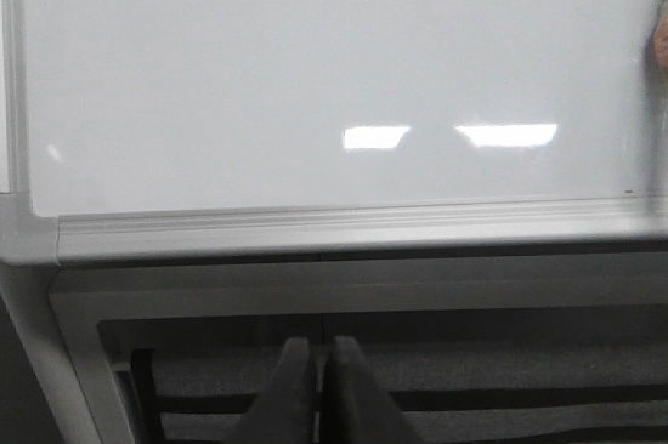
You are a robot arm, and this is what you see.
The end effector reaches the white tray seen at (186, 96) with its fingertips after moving 0.054 m left, 0.028 m up and 0.158 m forward.
